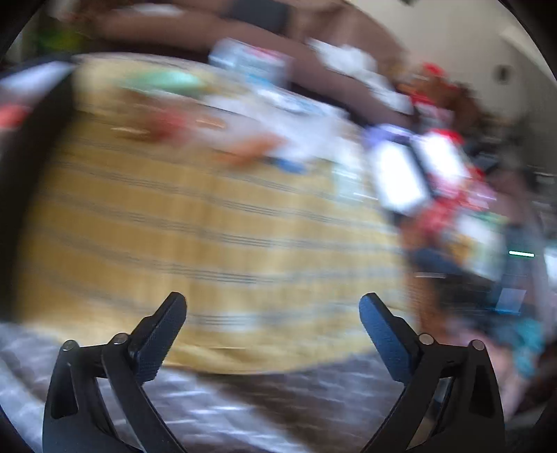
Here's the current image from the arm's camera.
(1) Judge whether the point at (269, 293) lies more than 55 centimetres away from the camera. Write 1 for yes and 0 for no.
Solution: 0
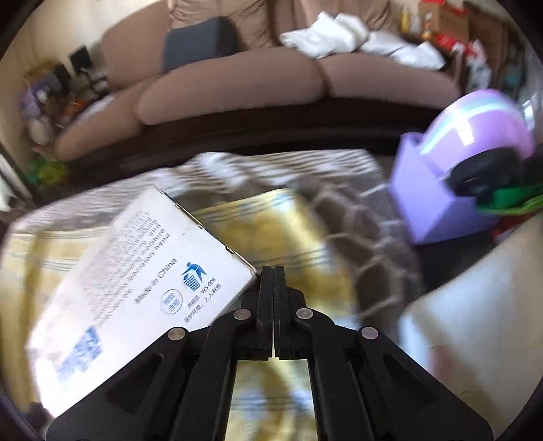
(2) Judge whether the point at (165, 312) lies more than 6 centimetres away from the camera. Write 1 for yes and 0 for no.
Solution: 1
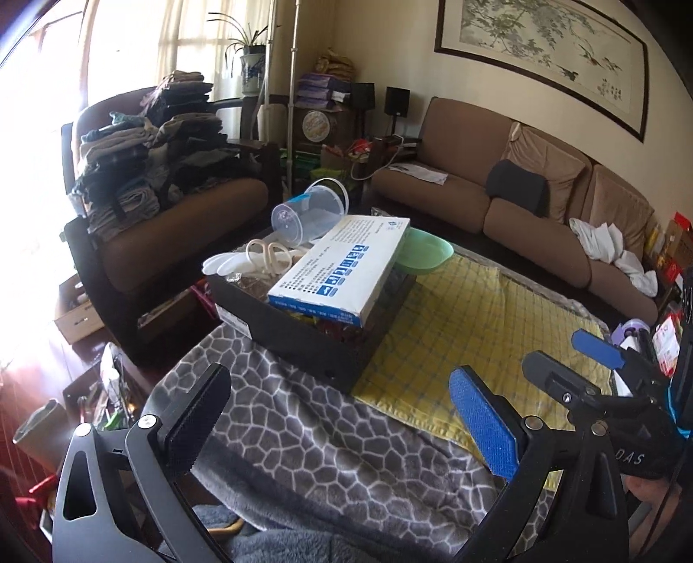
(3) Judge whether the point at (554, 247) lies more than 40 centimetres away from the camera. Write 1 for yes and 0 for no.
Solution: 1
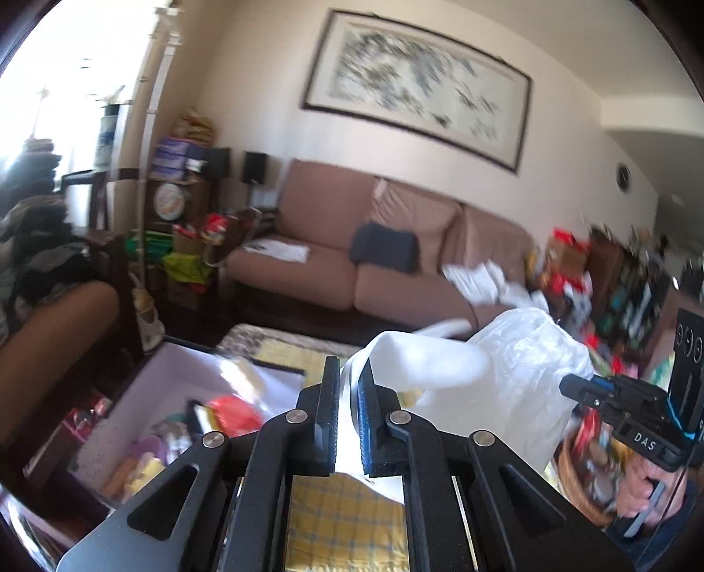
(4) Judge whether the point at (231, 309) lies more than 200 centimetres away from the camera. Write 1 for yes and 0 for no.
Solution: 0
